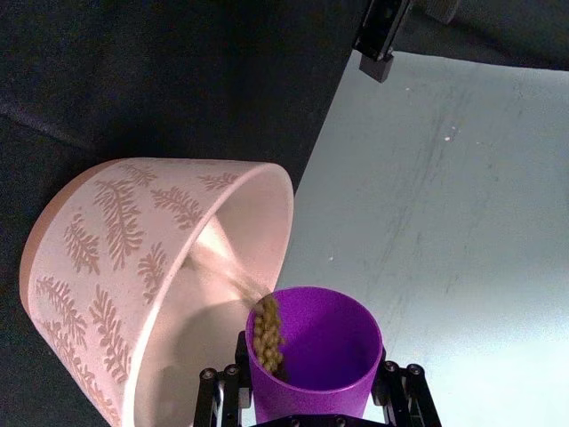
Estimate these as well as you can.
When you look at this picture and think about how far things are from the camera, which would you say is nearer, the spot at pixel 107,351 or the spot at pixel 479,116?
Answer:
the spot at pixel 107,351
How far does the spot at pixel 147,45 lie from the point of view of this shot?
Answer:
16.8 centimetres
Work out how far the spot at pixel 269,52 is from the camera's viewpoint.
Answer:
28.7 centimetres
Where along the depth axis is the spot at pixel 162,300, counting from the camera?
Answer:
10.5 centimetres
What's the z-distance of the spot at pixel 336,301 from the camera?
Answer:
15.8 centimetres
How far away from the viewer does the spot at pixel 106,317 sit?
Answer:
11.1 centimetres
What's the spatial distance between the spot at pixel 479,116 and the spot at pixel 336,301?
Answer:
73.8 centimetres
